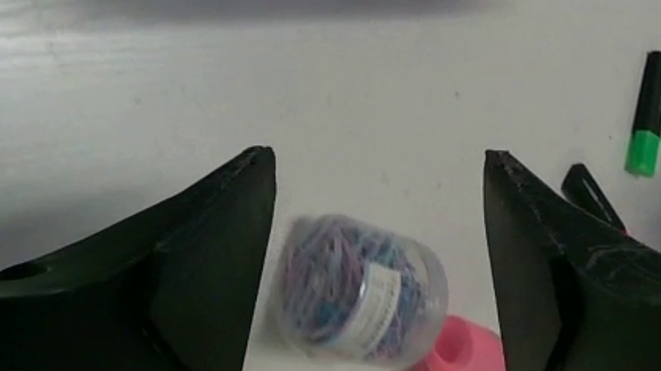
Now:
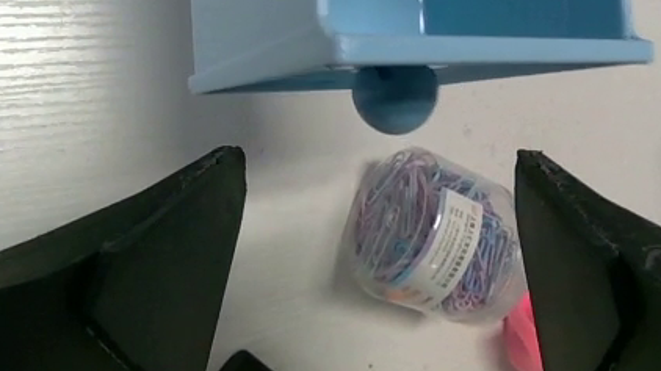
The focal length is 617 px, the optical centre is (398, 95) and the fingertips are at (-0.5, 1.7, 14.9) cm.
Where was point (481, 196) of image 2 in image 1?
[398, 253]
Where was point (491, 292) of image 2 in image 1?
[406, 341]
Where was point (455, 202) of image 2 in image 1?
[377, 275]
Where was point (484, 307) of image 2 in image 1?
[400, 354]
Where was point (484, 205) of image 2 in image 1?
[401, 264]
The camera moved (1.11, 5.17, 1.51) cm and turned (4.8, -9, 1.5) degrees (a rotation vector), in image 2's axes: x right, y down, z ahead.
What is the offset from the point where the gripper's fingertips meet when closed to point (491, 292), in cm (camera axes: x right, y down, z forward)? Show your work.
Match in image 1: (406, 341)
Lens distortion: small
Corrected for the turn = (406, 341) rotated by (-4.8, 9, -1.5) degrees = (514, 406)
Disparity in y = 406 - 292 = 114 px
Pixels from centre = 406 - 95 = 311 px
Depth = (focal length × move down - pixels from centre × move ahead) / disparity = (617 × 5.17 - 311 × 1.51) / 114 = (3189.89 - 469.61) / 114 = 2720.28 / 114 = 23.9 cm
Right of the camera = (x - centre x) × depth / focal length = (491 - 398) × 23.9 / 617 = 3.6 cm
Down from the camera = (y - centre y) × depth / focal length = (292 - 95) × 23.9 / 617 = 7.6 cm
From the fingertips = (right, down, depth) - fingertips = (3.6, 7.6, 23.9) - (-0.5, 1.7, 14.9) = (4.1, 5.9, 9.0) cm
Between the fingers? no
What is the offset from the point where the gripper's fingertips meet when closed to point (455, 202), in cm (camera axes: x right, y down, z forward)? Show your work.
Match in image 1: (377, 275)
Lens distortion: small
Corrected for the turn = (377, 275) rotated by (-4.8, 9, -1.5) degrees = (481, 334)
Disparity in y = 334 - 202 = 132 px
Pixels from centre = 334 - 95 = 239 px
Depth = (focal length × move down - pixels from centre × move ahead) / disparity = (617 × 5.17 - 239 × 1.51) / 132 = (3189.89 - 360.89) / 132 = 2829 / 132 = 21.4 cm
Right of the camera = (x - centre x) × depth / focal length = (455 - 398) × 21.4 / 617 = 2.0 cm
Down from the camera = (y - centre y) × depth / focal length = (202 - 95) × 21.4 / 617 = 3.7 cm
From the fingertips = (right, down, depth) - fingertips = (2.0, 3.7, 21.4) - (-0.5, 1.7, 14.9) = (2.5, 2.0, 6.5) cm
Between the fingers? no
